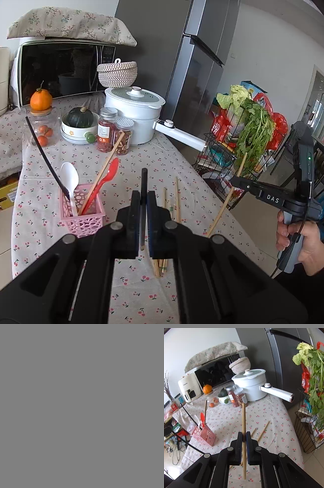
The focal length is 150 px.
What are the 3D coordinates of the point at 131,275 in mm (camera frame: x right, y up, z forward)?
(-51, -225, 235)

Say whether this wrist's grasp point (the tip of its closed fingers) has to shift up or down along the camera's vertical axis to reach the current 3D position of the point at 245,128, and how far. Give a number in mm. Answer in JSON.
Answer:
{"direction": "up", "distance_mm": 127}

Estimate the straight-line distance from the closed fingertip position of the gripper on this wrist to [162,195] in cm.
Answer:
31.3

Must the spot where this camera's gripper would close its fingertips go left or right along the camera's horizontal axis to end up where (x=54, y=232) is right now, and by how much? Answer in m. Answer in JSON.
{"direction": "left", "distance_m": 0.207}

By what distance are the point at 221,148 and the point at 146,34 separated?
0.714 metres

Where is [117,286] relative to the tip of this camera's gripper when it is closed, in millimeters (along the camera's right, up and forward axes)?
(-57, -206, 77)

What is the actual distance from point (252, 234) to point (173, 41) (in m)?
1.590

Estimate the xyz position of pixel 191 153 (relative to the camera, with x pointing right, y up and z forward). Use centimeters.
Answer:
(24.8, 6.9, 127.1)

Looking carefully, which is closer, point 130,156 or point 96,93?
point 130,156

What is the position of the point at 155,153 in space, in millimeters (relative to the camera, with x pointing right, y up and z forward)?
(-26, 33, 589)

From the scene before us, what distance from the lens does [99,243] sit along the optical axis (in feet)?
0.200

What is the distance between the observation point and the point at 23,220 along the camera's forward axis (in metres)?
0.222

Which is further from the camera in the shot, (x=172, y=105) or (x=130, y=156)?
(x=172, y=105)

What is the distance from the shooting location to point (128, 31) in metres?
0.510

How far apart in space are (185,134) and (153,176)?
0.628 feet

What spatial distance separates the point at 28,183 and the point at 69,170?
207mm

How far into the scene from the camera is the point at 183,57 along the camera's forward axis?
0.602 m

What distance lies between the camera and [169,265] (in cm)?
27.5

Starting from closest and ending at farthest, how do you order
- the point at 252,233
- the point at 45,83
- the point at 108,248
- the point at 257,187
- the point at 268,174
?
the point at 108,248
the point at 257,187
the point at 45,83
the point at 252,233
the point at 268,174

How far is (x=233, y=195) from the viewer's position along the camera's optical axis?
0.613 m

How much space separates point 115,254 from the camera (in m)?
0.065

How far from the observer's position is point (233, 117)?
1.749ft

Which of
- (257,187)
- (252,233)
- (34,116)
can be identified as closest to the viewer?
(257,187)

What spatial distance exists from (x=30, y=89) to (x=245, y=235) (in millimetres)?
879

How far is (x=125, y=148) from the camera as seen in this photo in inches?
20.18

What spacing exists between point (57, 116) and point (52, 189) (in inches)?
11.83

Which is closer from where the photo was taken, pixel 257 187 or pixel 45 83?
pixel 257 187
